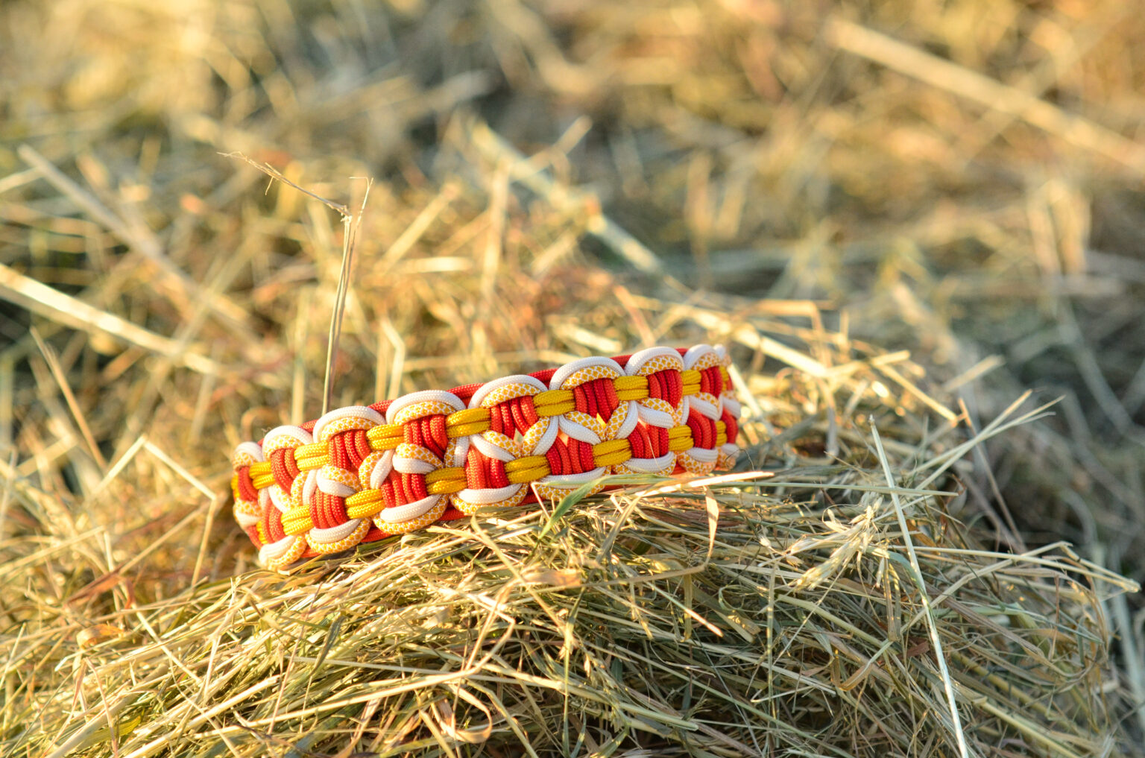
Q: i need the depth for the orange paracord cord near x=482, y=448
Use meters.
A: ~0.260 meters
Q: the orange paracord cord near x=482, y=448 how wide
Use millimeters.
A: ~30 millimeters
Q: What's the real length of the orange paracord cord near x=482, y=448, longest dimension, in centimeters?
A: ~13.0 centimeters
